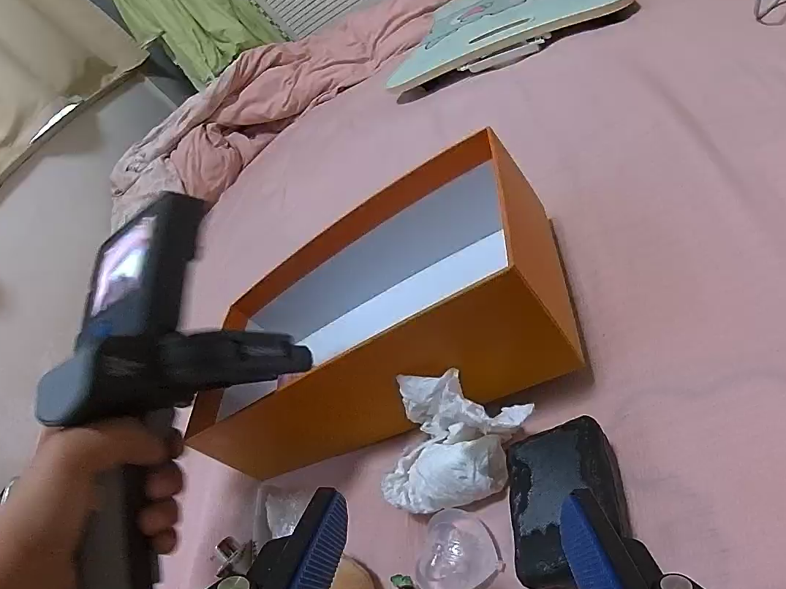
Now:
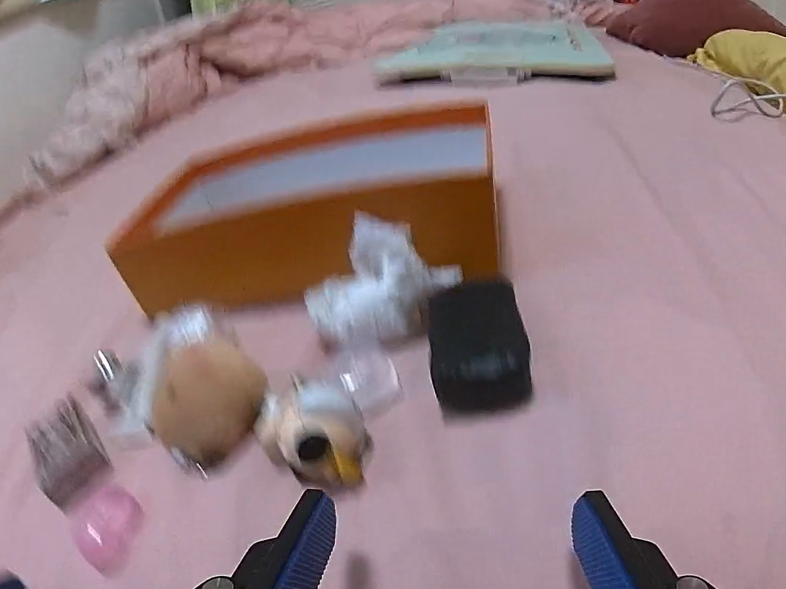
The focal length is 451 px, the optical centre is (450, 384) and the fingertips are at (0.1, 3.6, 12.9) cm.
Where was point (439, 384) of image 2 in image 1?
[525, 579]
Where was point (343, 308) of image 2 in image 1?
[419, 484]
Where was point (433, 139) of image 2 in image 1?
[452, 199]
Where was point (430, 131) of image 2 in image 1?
[446, 188]
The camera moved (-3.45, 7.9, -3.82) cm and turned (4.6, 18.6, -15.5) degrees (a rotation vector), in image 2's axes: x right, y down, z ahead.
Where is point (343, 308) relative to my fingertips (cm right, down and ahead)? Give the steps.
In image 1: (419, 484)
Lens distortion: small
Corrected for the turn = (419, 484) rotated by (-4.6, -18.6, 15.5) degrees = (227, 499)
Disparity in y = 499 - 308 = 191 px
Pixels from centre = 499 - 384 = 115 px
Depth = (focal length · move down - pixels from centre · move ahead) / disparity = (451 · 7.9 - 115 · (-3.82)) / 191 = (3562.9 - (-439.3)) / 191 = 4002.2 / 191 = 21.0 cm
Right of the camera ≈ -5.1 cm
Down from the camera ≈ -3.6 cm
From the fingertips = (right, down, depth) - fingertips = (-5.1, -3.6, 21.0) - (0.1, 3.6, 12.9) = (-5.2, -7.2, 8.1) cm
Is that point where the fingertips would close? no
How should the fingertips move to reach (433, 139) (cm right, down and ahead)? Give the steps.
In image 1: (452, 199)
Lens distortion: too large to triangulate
Depth ≈ 28.4 cm
Right of the camera ≈ -1.2 cm
Down from the camera ≈ -17.3 cm
From the fingertips = (right, down, depth) - fingertips = (-1.2, -17.3, 28.4) - (0.1, 3.6, 12.9) = (-1.3, -20.9, 15.5) cm
Is that point where the fingertips would close? no
